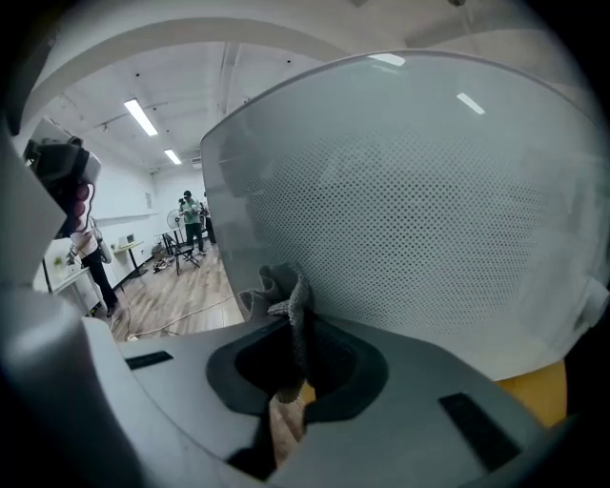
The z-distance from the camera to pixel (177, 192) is 421.7 centimeters.
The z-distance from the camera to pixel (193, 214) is 286.5 centimeters.
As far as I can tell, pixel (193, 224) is 297.3 centimeters from the camera.
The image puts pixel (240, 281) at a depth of 13.5 centimeters.
